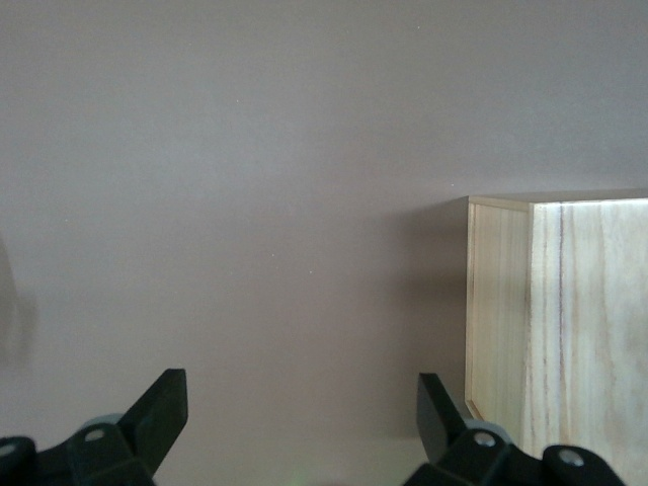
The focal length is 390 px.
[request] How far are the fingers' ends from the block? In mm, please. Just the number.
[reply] 358
